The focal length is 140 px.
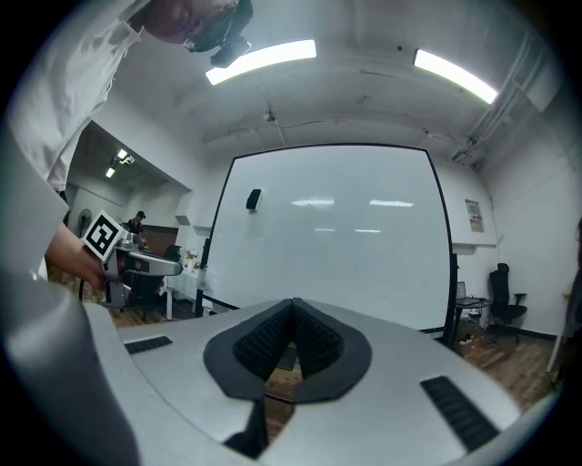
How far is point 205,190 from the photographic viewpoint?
8.294 feet

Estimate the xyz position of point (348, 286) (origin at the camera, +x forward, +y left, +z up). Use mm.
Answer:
(487, -219, -207)

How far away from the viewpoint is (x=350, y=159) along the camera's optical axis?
63.0 centimetres

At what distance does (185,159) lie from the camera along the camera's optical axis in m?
2.074

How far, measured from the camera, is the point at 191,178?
2287 mm

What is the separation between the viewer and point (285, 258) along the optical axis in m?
0.587

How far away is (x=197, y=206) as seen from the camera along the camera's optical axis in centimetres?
246.1

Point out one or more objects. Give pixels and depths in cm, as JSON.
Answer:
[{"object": "whiteboard", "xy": [336, 236], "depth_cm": 55.1}]

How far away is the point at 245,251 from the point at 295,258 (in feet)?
0.839

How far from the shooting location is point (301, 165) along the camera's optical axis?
695 mm

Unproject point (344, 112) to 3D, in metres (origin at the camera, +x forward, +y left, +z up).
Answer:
(1.691, -0.831, 1.908)

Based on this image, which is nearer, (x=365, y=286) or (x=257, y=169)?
(x=365, y=286)

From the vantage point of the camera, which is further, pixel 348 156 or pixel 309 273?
pixel 348 156

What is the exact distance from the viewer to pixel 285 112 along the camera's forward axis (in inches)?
72.01

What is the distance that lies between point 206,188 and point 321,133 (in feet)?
8.034

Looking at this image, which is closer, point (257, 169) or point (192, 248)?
point (257, 169)

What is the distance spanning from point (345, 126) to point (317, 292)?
2.424m

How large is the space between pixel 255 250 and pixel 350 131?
2407 millimetres
